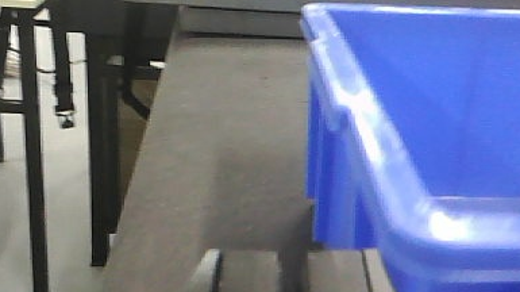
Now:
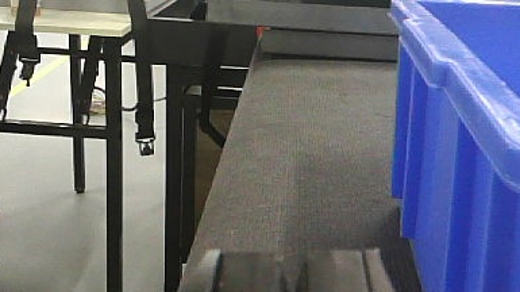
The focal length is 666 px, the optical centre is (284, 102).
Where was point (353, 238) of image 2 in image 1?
[269, 239]
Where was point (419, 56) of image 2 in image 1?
[323, 88]
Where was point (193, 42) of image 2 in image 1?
[111, 12]
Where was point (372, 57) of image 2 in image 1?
[292, 34]
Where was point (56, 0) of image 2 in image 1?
out of view
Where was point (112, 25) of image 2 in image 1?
out of view
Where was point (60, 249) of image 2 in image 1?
out of view
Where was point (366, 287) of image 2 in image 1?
on the gripper
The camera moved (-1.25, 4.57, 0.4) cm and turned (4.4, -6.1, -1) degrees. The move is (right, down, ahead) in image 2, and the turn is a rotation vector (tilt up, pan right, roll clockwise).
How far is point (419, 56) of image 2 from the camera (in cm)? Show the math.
Same point in image 1: (323, 88)
Lens distortion: small
With the camera's turn undone = (323, 88) rotated by (-4.4, 6.1, 1) degrees = (395, 141)
Disparity in y = 141 - 56 = 85 px
Pixels from centre = 141 - 102 = 39 px
Depth = (focal length * move down - pixels from centre * move ahead) / disparity = (666 * 4.57 - 39 * 0.4) / 85 = (3043.62 - 15.6) / 85 = 3028.02 / 85 = 35.6 cm
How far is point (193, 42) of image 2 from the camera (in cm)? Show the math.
Same point in image 1: (111, 12)
Lens distortion: small
With the camera's turn undone = (111, 12) rotated by (-4.4, 6.1, 1) degrees = (187, 63)
Disparity in y = 63 - 42 = 21 px
Pixels from centre = 63 - 102 = -39 px
Depth = (focal length * move down - pixels from centre * move ahead) / disparity = (666 * 4.57 - (-39) * 0.4) / 21 = (3043.62 - (-15.6)) / 21 = 3059.22 / 21 = 145.7 cm
